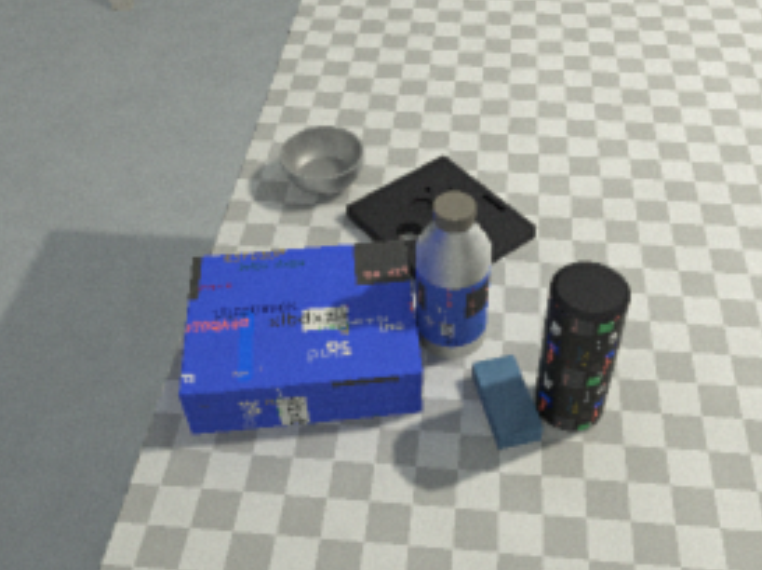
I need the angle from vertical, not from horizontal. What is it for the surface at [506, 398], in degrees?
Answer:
89°.
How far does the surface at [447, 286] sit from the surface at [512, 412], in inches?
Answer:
4.1 in.
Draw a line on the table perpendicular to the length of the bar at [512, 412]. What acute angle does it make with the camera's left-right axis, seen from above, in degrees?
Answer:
10°.
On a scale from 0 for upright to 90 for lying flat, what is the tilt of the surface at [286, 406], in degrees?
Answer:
0°.
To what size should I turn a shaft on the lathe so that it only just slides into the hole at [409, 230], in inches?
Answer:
0.9 in.
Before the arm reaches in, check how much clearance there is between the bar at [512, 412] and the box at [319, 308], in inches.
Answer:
1.6 in.
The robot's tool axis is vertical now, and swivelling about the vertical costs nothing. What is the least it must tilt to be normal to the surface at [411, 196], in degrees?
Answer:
6°.
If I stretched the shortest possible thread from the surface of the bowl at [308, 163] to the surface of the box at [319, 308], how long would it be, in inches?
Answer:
3.9 in.
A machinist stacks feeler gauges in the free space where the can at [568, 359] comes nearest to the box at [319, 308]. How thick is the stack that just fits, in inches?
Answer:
3.3 in.
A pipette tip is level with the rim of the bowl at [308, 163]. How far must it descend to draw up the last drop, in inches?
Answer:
1.1 in.
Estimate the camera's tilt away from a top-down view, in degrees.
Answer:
42°.
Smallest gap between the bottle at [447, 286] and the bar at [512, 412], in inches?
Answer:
0.8 in.
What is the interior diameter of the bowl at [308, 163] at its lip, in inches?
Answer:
2.9 in.
